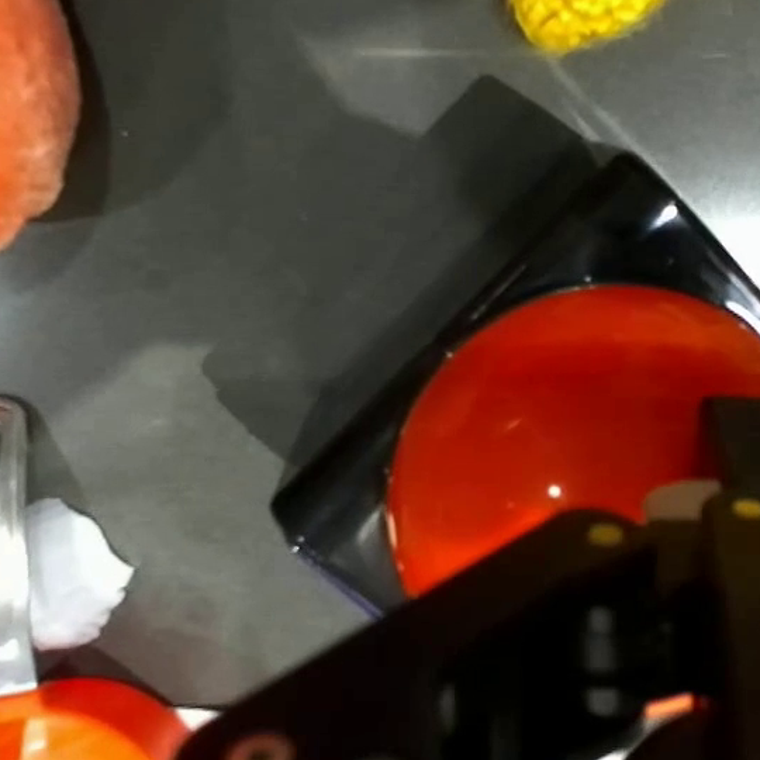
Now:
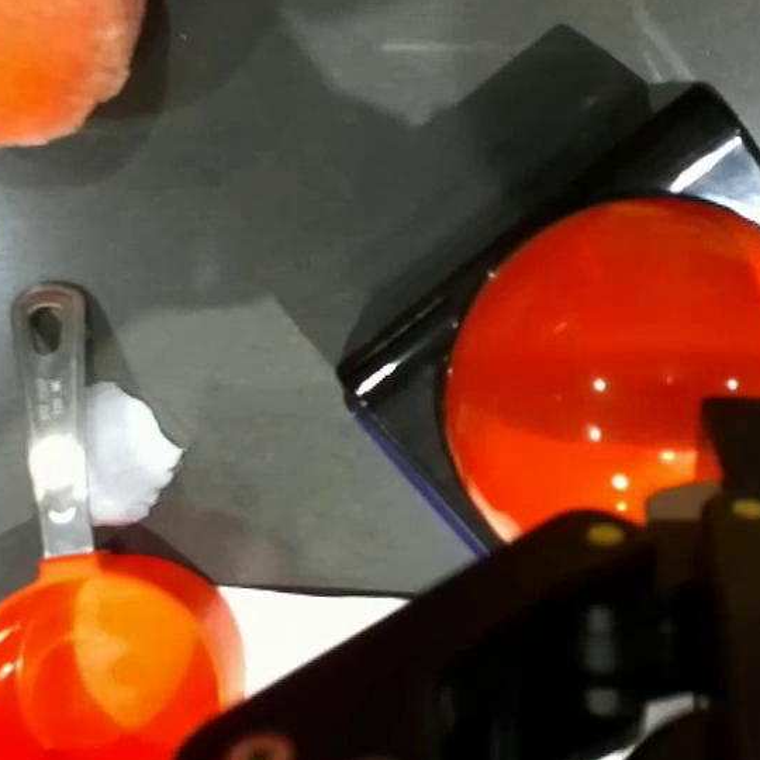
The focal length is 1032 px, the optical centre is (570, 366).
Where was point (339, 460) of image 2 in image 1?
[303, 572]
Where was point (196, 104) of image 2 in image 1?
[140, 206]
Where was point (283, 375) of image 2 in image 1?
[241, 485]
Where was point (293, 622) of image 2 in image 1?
hidden
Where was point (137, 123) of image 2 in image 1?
[77, 225]
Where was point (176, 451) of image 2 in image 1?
[127, 569]
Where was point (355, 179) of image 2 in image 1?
[313, 279]
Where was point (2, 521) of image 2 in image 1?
out of view
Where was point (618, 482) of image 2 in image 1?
hidden
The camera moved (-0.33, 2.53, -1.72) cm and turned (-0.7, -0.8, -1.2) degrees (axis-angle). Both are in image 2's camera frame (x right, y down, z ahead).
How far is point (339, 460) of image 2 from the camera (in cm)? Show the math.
Match in image 1: (303, 572)
Lens distortion: small
Without the rotation = (303, 572) rotated by (0.7, 0.8, 1.2) degrees = (315, 553)
Parallax in y = 553 − 460 = 93 px
Pixels from centre = 553 − 366 = 187 px
Depth = (focal length × move down − pixels from centre × move ahead) / parallax = (1032 × 2.53 − 187 × (-1.72)) / 93 = (2610.96 − (-321.64)) / 93 = 2932.6 / 93 = 31.5 cm
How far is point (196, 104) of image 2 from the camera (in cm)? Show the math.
Match in image 1: (140, 206)
Lens distortion: small
Without the rotation = (140, 206) rotated by (0.7, 0.8, 1.2) degrees = (160, 185)
Parallax in y = 185 − 104 = 81 px
Pixels from centre = 185 − 366 = -181 px
Depth = (focal length × move down − pixels from centre × move ahead) / parallax = (1032 × 2.53 − (-181) × (-1.72)) / 81 = (2610.96 − 311.32) / 81 = 2299.64 / 81 = 28.4 cm
